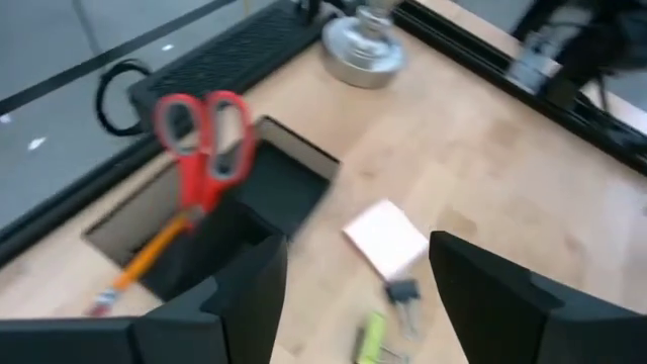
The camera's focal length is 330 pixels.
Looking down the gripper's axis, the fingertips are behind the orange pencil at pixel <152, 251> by 16.1 centimetres.
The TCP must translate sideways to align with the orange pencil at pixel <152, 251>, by 16.9 centimetres to the left.
